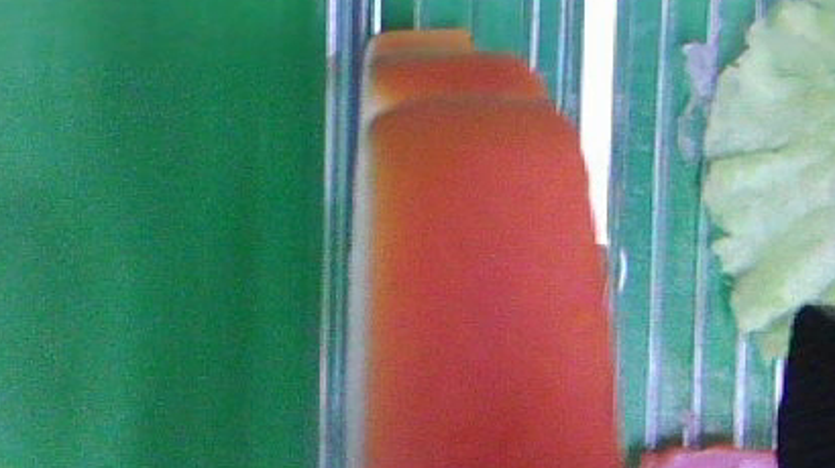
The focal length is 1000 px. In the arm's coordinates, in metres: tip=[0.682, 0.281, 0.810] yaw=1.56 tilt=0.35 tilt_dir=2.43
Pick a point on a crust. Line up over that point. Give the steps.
Crust: pixel (485, 348)
Where the gripper would land: (376, 384)
Gap right in the image ~ -0.002 m
Gap up in the image ~ 0.018 m
Image right, in the arm's axes = (cos(yaw), sin(yaw)) = (cos(1.56), sin(1.56)) = (0.011, 1.000)
Image up, in the arm's axes = (-sin(yaw), cos(yaw)) = (-1.000, 0.011)
Move = gap right * image right + gap up * image up = -0.002 * (0.011, 1.000) + 0.018 * (-1.000, 0.011) = (-0.018, -0.002) m
Goal = tip + move = (0.682, 0.281) + (-0.018, -0.002) = (0.664, 0.279) m
Distance to move = sqrt((-0.018)**2 + (-0.002)**2) = 0.018 m
Lined up before moving (within 0.02 m)? 0.018 < 0.02, so yes
